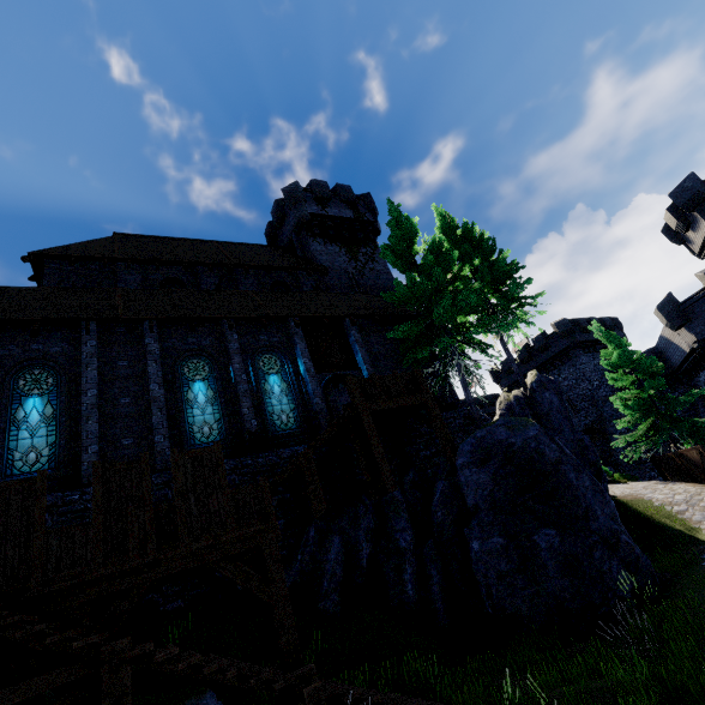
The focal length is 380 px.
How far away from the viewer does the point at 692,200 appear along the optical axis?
981 inches

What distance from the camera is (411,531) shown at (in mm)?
13043

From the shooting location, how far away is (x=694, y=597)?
35.9ft

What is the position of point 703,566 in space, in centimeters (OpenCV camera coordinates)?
(1140, 695, 1293)

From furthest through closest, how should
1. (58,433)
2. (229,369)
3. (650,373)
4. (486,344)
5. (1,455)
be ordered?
1. (650,373)
2. (486,344)
3. (229,369)
4. (58,433)
5. (1,455)

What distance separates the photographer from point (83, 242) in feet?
67.3

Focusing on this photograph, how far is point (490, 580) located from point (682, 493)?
12651mm

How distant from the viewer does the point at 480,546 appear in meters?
12.3

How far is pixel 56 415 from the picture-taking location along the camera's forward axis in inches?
476

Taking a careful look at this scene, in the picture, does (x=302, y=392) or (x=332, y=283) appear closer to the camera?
(x=302, y=392)

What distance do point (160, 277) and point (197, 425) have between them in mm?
10093

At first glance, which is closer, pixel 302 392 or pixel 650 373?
pixel 302 392

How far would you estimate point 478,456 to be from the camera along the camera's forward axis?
13.1 m

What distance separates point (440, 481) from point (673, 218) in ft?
90.2

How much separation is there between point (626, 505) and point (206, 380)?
20.2 metres

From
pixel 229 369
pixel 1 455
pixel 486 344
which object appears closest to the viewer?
pixel 1 455

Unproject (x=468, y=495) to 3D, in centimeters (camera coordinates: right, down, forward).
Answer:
(381, 473, 1288)

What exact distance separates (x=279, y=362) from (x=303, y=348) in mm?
1235

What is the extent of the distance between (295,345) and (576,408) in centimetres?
3543

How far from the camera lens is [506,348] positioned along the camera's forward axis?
2064cm

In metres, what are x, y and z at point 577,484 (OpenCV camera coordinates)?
(7.26, 4.28, 12.70)

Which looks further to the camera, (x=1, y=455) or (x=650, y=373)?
(x=650, y=373)

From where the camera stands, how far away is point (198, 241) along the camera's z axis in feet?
85.9
